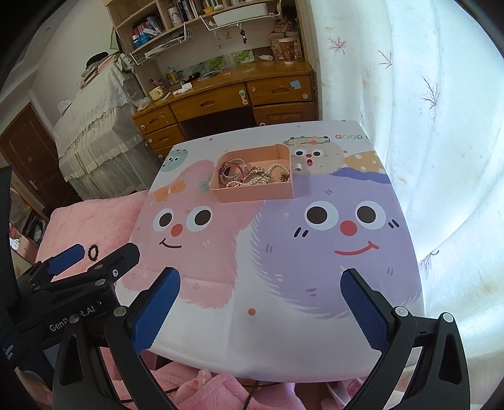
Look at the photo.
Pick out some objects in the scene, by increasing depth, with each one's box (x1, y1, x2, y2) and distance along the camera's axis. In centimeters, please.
1. pink storage box: [210, 144, 294, 202], 47.0 cm
2. wooden desk: [133, 61, 317, 162], 86.7 cm
3. brown wooden door: [253, 102, 316, 125], 96.0 cm

